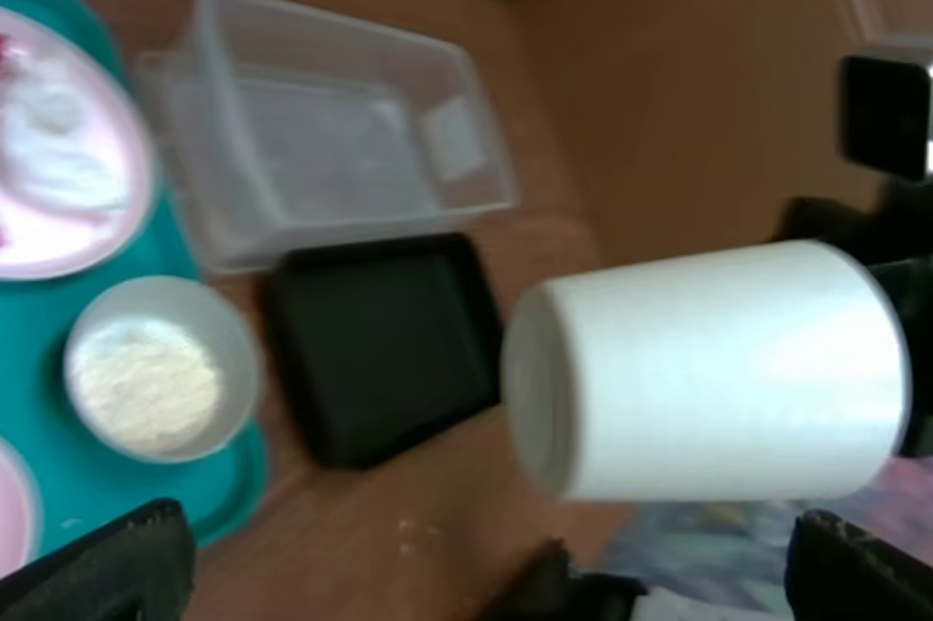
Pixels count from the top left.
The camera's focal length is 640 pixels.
**To come in line with the gripper, should the pale grey-white bowl at (177, 301) be moved right or left in this photo?**
Right

**Which lateral direction decreases the gripper's distance from the plate at (59, 244)?**
Left

